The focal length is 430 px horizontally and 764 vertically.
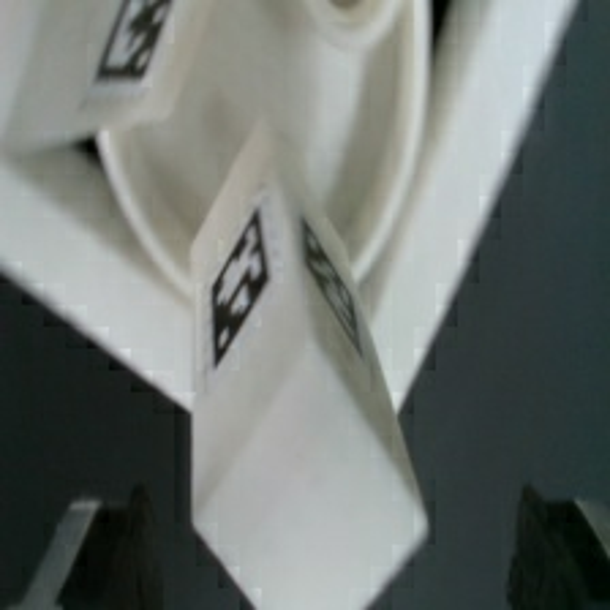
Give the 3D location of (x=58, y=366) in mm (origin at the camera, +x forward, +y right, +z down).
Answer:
(179, -104, 15)

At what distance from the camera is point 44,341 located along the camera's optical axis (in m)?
0.176

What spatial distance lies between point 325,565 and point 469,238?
3.29 inches

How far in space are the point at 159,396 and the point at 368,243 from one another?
10.1 centimetres

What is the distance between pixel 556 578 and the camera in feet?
0.231

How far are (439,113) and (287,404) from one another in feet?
0.281

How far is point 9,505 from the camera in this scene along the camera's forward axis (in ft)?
0.639

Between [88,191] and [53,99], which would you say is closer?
[53,99]

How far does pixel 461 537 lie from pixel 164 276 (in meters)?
0.158

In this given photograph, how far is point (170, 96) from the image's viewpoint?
4.99 inches

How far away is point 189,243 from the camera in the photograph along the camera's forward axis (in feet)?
0.504

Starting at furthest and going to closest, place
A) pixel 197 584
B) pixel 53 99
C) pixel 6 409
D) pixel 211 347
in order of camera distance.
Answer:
1. pixel 197 584
2. pixel 6 409
3. pixel 211 347
4. pixel 53 99

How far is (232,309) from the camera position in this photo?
108mm

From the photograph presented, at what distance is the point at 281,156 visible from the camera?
0.415 feet

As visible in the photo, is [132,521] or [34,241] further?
[34,241]

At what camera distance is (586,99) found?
6.47 inches

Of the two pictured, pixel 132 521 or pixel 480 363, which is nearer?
pixel 132 521

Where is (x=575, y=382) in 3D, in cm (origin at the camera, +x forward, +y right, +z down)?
(19.5, 12.0, 2.1)

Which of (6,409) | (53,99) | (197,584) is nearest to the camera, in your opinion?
(53,99)

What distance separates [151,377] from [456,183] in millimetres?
109

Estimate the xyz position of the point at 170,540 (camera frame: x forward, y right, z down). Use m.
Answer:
(0.205, -0.066, 0.064)

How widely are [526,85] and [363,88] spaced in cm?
5.1

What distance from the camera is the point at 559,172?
0.171 meters
